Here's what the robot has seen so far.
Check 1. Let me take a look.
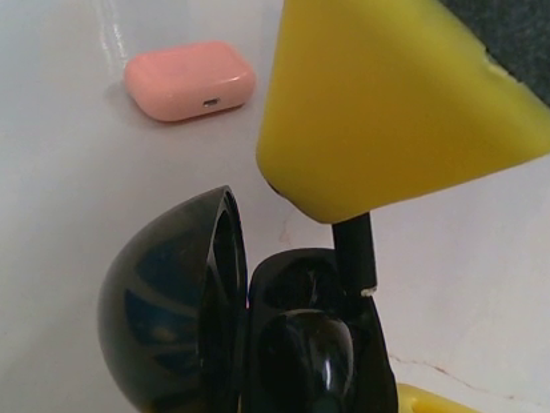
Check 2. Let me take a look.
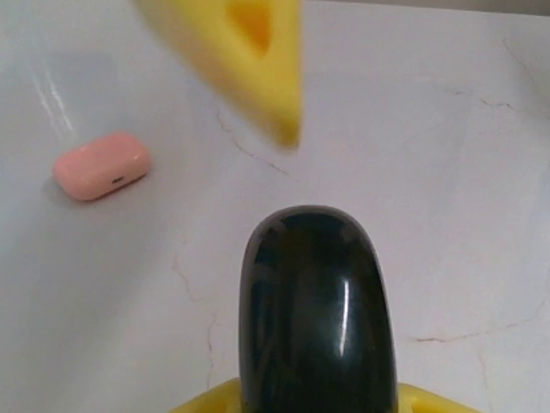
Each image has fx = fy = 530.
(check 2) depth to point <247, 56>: 62 millimeters.
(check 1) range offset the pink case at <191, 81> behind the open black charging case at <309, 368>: 189 millimeters.
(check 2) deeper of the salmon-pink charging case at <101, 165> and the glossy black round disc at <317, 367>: The salmon-pink charging case.
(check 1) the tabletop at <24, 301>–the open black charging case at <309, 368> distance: 145 millimeters.
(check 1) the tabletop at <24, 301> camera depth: 177 millimeters.
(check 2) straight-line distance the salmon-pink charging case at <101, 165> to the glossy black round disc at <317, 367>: 319 millimeters.
